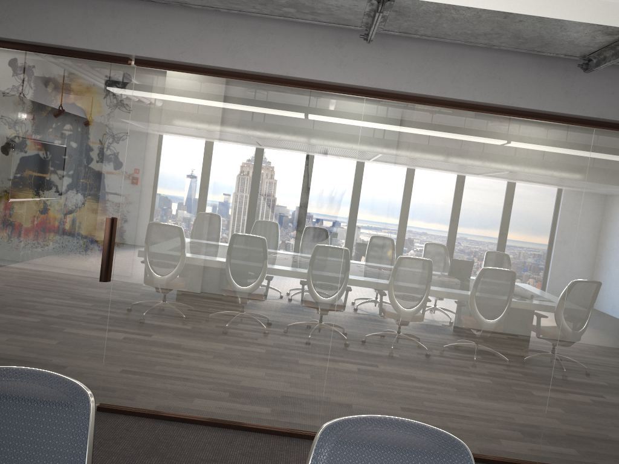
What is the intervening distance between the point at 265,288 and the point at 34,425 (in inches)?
95.8

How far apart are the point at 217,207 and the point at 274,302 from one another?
30.0 inches

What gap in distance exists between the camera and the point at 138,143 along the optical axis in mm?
3630

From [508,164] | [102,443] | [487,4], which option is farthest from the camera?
[508,164]

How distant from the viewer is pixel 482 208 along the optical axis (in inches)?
143

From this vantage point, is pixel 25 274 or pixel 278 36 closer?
pixel 278 36

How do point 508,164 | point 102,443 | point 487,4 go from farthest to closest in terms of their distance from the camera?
point 508,164
point 102,443
point 487,4

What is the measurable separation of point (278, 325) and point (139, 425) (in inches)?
45.2

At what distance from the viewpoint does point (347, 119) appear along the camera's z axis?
3.61 meters

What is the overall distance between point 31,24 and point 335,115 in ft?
6.73

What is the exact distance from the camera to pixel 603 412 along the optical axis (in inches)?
147

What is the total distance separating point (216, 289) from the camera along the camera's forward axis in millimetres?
3697

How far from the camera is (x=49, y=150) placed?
3.64 meters

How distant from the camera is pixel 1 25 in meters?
3.46

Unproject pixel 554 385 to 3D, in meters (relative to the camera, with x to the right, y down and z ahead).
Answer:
(1.70, 1.07, 3.72)

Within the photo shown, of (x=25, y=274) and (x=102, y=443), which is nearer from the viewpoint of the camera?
(x=102, y=443)

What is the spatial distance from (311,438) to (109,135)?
98.7 inches

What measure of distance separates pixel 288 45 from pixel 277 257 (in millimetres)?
1398

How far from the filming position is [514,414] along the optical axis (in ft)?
12.3

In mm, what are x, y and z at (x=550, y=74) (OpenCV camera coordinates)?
(1551, -1018, 3451)

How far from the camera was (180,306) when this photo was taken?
3.71 metres

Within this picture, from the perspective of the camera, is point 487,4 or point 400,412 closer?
point 487,4

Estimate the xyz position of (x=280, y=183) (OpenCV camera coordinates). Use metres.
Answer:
(-0.20, -0.33, 3.64)
